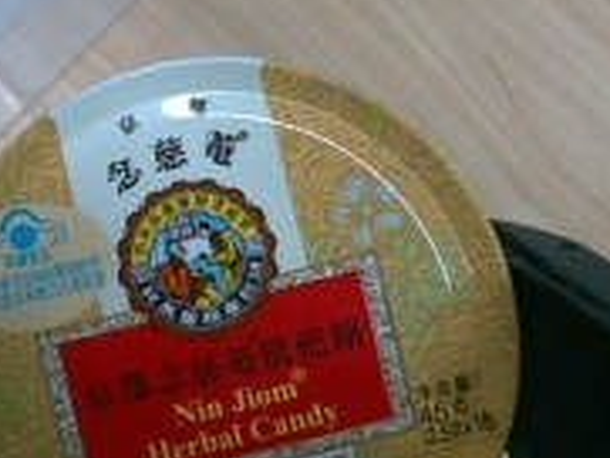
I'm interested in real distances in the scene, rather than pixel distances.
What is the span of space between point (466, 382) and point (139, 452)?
0.122 ft

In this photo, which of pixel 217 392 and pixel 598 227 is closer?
pixel 217 392

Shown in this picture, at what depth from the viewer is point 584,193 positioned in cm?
30.7

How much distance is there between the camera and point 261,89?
8.2 centimetres

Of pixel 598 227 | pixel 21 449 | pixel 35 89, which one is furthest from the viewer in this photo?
pixel 598 227

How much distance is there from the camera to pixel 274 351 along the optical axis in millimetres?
81

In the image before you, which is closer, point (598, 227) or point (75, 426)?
point (75, 426)

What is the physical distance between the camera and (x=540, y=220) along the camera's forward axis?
300mm

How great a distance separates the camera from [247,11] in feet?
0.899

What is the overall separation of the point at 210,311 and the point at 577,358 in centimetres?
3.8

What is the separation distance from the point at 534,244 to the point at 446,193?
0.015 meters

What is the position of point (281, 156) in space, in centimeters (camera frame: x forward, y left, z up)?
(8.2, 0.3, 0.8)

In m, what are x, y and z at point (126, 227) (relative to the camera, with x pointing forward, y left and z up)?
(0.078, 0.019, 0.000)

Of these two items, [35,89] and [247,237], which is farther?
[35,89]

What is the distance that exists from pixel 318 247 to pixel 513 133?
23.5 cm

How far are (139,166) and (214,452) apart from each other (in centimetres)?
3.2

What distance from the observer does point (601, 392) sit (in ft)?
0.265

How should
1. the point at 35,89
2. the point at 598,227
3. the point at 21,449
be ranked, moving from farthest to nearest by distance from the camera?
the point at 598,227 > the point at 35,89 > the point at 21,449

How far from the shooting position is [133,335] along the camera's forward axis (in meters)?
0.078

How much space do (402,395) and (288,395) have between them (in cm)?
1.3

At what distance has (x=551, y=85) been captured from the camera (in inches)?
12.15

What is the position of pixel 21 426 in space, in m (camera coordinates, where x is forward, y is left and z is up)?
(0.076, 0.031, -0.022)

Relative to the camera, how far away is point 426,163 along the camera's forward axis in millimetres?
86
